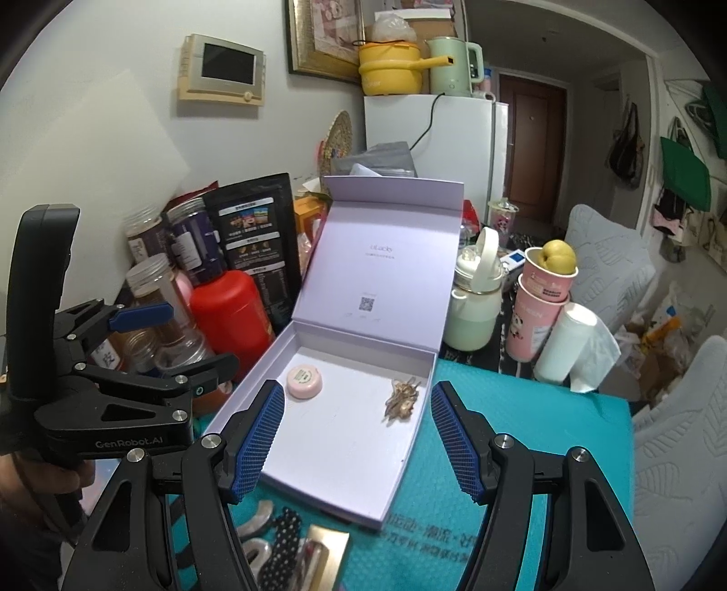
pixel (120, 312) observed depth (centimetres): 15.2
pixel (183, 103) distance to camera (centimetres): 34.1
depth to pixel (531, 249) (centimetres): 35.5
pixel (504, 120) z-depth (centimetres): 66.8
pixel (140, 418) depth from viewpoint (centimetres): 8.8
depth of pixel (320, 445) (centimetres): 31.5
